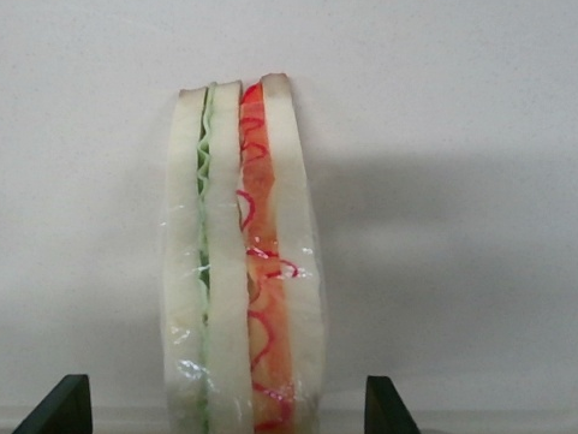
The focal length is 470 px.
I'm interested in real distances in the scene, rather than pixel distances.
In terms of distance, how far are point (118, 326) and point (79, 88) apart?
0.113 meters

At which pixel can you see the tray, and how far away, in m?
[480,118], 0.207 m

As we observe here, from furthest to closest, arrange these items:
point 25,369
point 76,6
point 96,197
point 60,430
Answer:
point 25,369
point 96,197
point 76,6
point 60,430

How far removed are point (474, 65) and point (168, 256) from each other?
0.490 ft

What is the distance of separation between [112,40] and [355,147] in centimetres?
11.2

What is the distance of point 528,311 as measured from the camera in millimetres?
233

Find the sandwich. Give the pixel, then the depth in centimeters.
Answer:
(240, 287), 13.8 centimeters

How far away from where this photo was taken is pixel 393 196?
0.704 feet

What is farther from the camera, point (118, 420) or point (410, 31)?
point (118, 420)

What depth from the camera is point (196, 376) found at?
0.131 m

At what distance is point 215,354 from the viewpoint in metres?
0.132

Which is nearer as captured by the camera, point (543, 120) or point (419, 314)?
point (543, 120)

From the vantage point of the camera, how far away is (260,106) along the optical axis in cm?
18.4

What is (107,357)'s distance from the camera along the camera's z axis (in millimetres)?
229

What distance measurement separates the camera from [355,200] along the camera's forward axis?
0.214 meters

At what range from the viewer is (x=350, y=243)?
21.9 cm

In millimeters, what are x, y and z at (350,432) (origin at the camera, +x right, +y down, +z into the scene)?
(33, 115, 246)

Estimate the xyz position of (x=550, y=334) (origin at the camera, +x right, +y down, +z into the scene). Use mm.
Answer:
(131, 59, 237)

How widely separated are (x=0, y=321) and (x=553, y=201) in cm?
27.0
